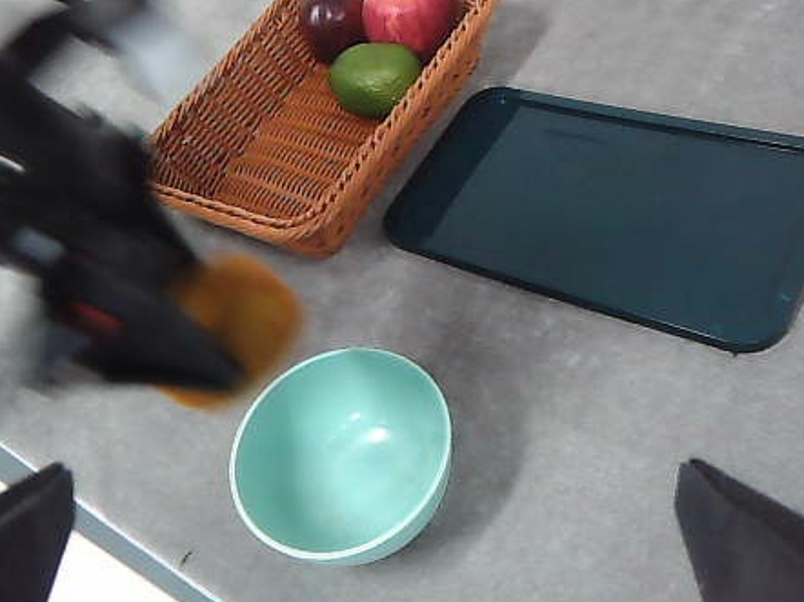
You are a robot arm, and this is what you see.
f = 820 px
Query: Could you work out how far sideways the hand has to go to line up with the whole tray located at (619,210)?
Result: right: 157 mm
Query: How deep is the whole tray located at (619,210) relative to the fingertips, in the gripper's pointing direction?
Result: around 406 mm
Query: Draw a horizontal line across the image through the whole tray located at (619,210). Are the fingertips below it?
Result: yes
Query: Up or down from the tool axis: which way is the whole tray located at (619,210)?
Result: down
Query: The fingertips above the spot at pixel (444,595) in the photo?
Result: yes
